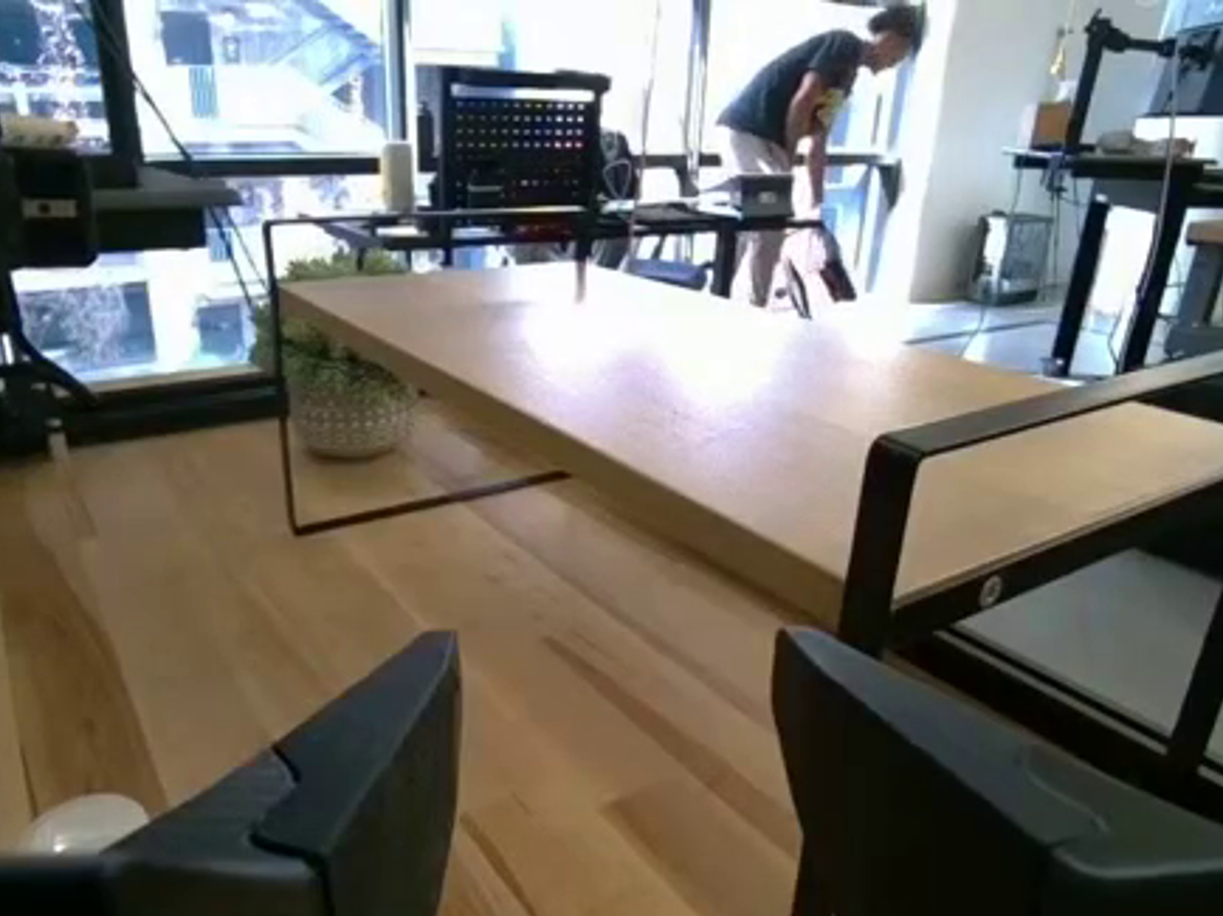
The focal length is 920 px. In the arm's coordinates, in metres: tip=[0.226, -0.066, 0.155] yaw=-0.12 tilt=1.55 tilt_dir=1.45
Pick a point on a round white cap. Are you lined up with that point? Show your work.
Round white cap: pixel (97, 818)
Where the gripper would land if it went straight down: below the picture
Error right in the picture ≈ -0.131 m
Error up in the picture ≈ 0.101 m
Picture right, in the arm's axes = (cos(yaw), sin(yaw)) = (cos(-0.12), sin(-0.12)) = (0.993, -0.120)
Picture up, in the arm's axes = (-sin(yaw), cos(yaw)) = (0.120, 0.993)
Move = error right · picture right + error up · picture up = -0.131 · (0.993, -0.120) + 0.101 · (0.120, 0.993) = (-0.118, 0.116) m
Goal = tip + move = (0.226, -0.066) + (-0.118, 0.116) = (0.108, 0.050) m
Length of the move = √((-0.118)² + 0.116²) = 0.165 m
Lined up (within 0.02 m)? 0.165 ≥ 0.02, so no
